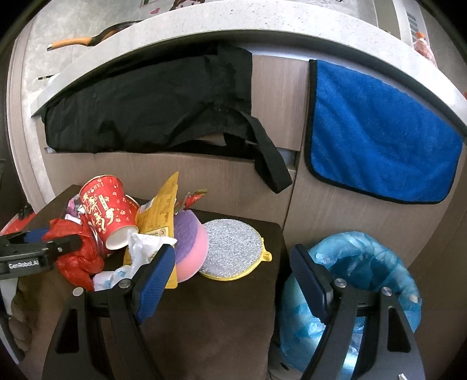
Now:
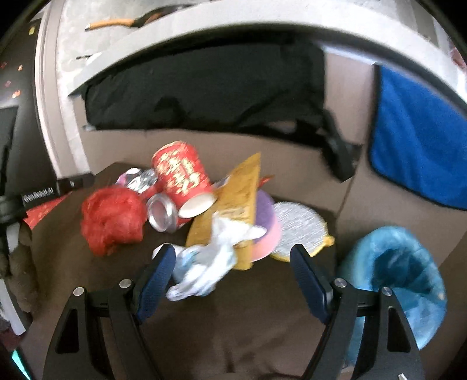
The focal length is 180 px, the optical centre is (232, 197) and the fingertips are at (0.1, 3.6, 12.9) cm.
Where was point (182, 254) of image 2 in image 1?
[112, 276]
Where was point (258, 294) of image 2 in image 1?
[191, 314]
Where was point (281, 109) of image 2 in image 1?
[207, 124]
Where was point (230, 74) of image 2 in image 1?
[159, 93]
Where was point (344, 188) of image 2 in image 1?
[286, 198]
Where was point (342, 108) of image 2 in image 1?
[276, 114]
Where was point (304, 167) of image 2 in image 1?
[238, 181]
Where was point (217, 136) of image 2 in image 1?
[154, 157]
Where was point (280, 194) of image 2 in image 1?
[217, 211]
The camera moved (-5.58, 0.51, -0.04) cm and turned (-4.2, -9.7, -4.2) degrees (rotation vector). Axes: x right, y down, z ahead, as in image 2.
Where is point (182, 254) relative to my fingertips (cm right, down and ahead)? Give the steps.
In image 1: (112, 276)
Lens distortion: too large to triangulate
Depth by eye ≈ 17.3 cm
Right of the camera ≈ -5.1 cm
Down from the camera ≈ 5.8 cm
Offset = (right, down, depth) - fingertips = (-5.1, 5.8, 17.3) - (0.1, 3.6, 12.9) = (-5.2, 2.2, 4.4) cm
Between the fingers? no
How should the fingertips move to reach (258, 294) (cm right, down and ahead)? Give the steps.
In image 1: (191, 314)
Lens distortion: too large to triangulate
Depth by eye ≈ 17.5 cm
Right of the camera ≈ 2.8 cm
Down from the camera ≈ 10.6 cm
Offset = (right, down, depth) - fingertips = (2.8, 10.6, 17.5) - (0.1, 3.6, 12.9) = (2.7, 7.0, 4.6) cm
Between the fingers? no
